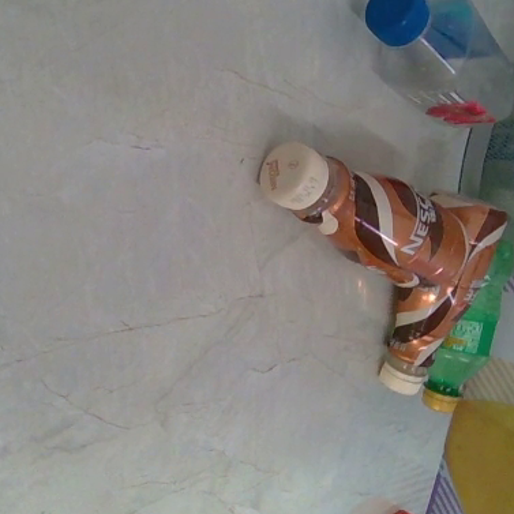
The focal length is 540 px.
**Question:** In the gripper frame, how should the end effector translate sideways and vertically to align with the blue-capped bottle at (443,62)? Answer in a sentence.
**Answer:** The alignment correction needed for the blue-capped bottle at (443,62) in the gripper's frame is 152mm to the right and 23mm up.

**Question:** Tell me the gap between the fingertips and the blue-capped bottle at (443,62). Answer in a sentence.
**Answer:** The distance separating the blue-capped bottle at (443,62) from the fingertips is 295mm.

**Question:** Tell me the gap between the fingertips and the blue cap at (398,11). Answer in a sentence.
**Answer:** The distance separating the blue cap at (398,11) from the fingertips is 273mm.

